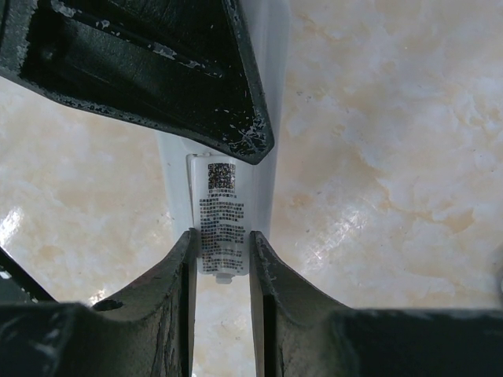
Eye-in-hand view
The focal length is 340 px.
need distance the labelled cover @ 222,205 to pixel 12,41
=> ~9.0 centimetres
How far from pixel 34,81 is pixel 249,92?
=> Roughly 5.8 centimetres in a straight line.
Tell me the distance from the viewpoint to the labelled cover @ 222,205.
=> The camera is 14.2 centimetres from the labelled cover @ 222,205.
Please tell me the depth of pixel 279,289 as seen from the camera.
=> Somewhere near 8.5 centimetres.
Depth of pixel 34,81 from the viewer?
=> Approximately 8.2 centimetres.
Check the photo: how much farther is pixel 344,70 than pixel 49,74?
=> Approximately 15.3 centimetres.
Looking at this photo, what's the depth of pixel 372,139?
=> About 24.3 centimetres from the camera.
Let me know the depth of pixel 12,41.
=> 7.4 centimetres or so.
